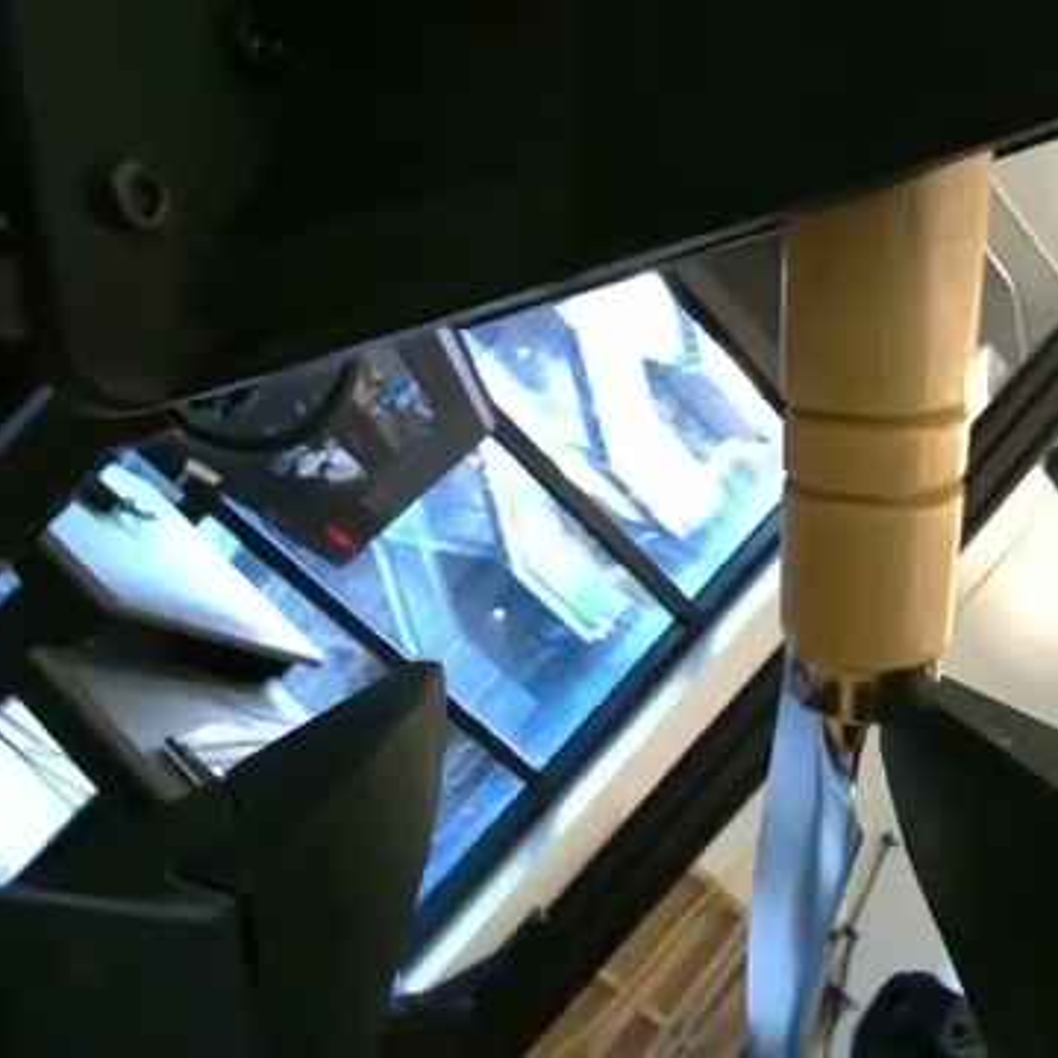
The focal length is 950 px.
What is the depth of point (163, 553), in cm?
129.0
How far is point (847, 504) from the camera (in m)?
0.08
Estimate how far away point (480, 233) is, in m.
0.08
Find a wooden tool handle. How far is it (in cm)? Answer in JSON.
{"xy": [889, 251], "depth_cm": 7.2}
